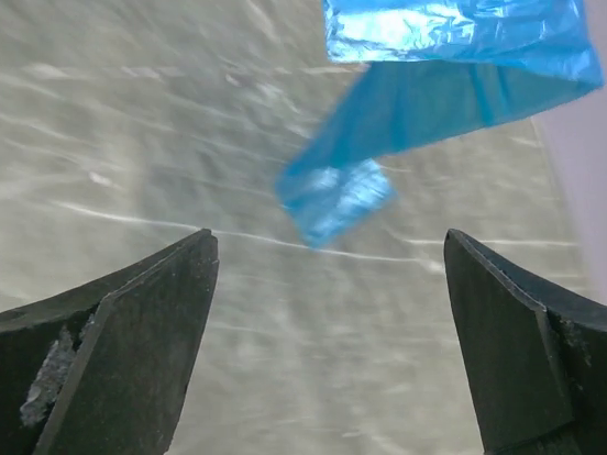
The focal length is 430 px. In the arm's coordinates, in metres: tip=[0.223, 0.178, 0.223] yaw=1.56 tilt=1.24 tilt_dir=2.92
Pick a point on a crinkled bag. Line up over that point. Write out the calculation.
Crinkled bag: pixel (464, 18)
Where the gripper would land: (192, 287)
Error right in the picture ≈ 0.020 m
Error up in the picture ≈ 0.066 m
Picture right, in the arm's axes = (cos(yaw), sin(yaw)) = (cos(1.56), sin(1.56)) = (0.011, 1.000)
Picture up, in the arm's axes = (-sin(yaw), cos(yaw)) = (-1.000, 0.011)
Move = error right · picture right + error up · picture up = 0.020 · (0.011, 1.000) + 0.066 · (-1.000, 0.011) = (-0.066, 0.021) m
Target = tip + move = (0.223, 0.178) + (-0.066, 0.021) = (0.157, 0.199) m
Length of the move = √((-0.066)² + 0.021²) = 0.069 m
Lined up before moving (within 0.02 m)? 0.069 ≥ 0.02, so no
